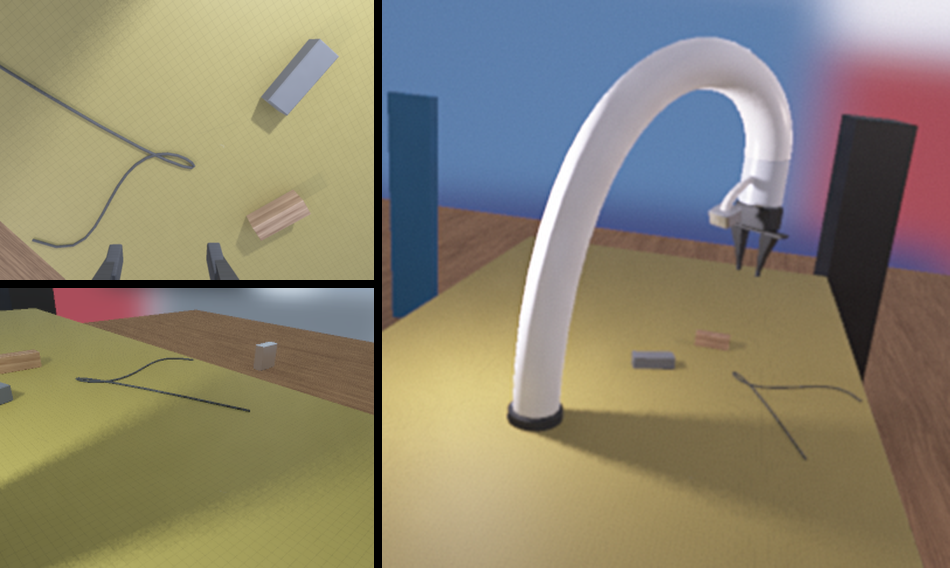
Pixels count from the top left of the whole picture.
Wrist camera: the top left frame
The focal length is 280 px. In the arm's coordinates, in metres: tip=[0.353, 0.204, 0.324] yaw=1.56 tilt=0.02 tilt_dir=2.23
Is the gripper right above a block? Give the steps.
Block: pixel (300, 76)
Going straight down, the gripper lands at: (160, 118)
Error right in the picture ≈ 0.153 m
Error up in the picture ≈ 0.055 m
Picture right, in the arm's axes = (cos(yaw), sin(yaw)) = (cos(1.56), sin(1.56)) = (0.011, 1.000)
Picture up, in the arm's axes = (-sin(yaw), cos(yaw)) = (-1.000, 0.011)
Move = error right × picture right + error up × picture up = 0.153 × (0.011, 1.000) + 0.055 × (-1.000, 0.011) = (-0.053, 0.154) m
Goal = tip + move = (0.353, 0.204) + (-0.053, 0.154) = (0.300, 0.358) m
Length of the move = √((-0.053)² + 0.154²) = 0.163 m
Lined up (within 0.02 m)? 0.163 ≥ 0.02, so no
